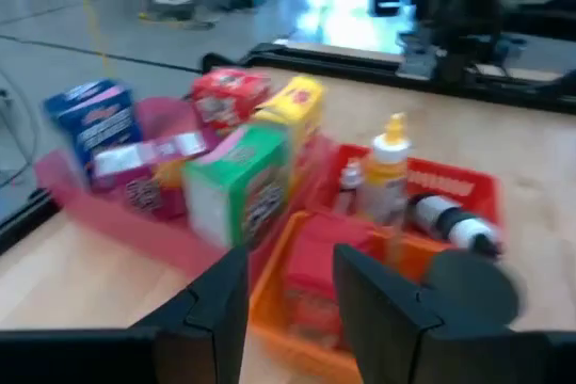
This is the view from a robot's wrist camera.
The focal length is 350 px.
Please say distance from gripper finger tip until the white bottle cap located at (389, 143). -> Around 21.4 centimeters to the white bottle cap located at (389, 143).
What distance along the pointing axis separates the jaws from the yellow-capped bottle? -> The yellow-capped bottle: 18.7 centimeters.
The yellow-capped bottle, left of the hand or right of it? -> I'm going with right.
